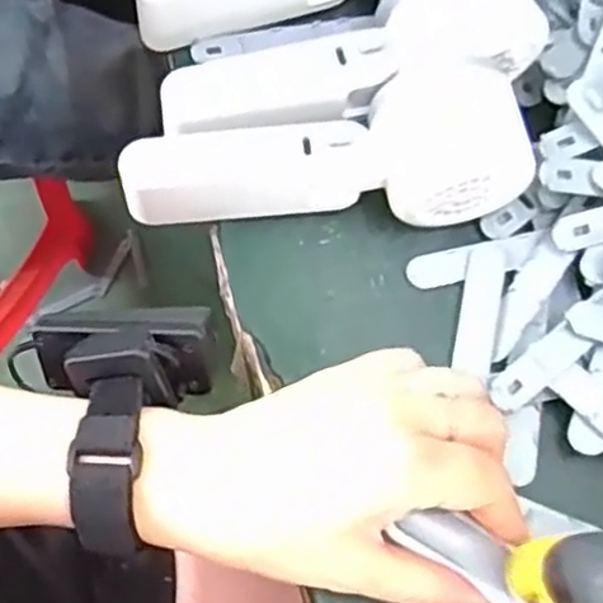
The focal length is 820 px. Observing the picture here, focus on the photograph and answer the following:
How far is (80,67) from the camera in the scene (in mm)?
639

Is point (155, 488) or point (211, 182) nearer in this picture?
point (155, 488)

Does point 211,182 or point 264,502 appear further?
point 211,182

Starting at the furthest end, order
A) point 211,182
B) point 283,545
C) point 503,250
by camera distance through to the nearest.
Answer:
point 503,250
point 211,182
point 283,545

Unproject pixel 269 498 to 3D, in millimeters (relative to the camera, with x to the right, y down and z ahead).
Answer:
(-11, 65, 270)

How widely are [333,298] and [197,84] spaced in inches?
4.36

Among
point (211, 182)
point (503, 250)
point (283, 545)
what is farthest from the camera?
point (503, 250)

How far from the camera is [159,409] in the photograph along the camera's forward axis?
0.295 m

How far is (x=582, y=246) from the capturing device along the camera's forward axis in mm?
383

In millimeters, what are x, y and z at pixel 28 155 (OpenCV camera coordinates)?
(-214, -115, 625)

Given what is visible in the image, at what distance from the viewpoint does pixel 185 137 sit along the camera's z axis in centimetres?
34.8

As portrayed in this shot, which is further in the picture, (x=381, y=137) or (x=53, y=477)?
(x=381, y=137)

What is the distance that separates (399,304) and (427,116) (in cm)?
8.0

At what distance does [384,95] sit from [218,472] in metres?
0.185

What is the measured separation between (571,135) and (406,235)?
0.080 meters

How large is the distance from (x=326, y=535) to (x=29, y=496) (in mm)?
105

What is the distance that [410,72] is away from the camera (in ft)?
1.206

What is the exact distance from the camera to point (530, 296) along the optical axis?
38.1 cm

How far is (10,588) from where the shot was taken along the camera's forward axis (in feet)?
1.317

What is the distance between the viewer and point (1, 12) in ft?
1.965

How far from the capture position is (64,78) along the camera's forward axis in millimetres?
629

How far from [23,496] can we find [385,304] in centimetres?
17.9

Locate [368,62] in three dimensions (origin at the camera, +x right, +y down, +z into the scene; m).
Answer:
(0.026, -0.101, 0.368)
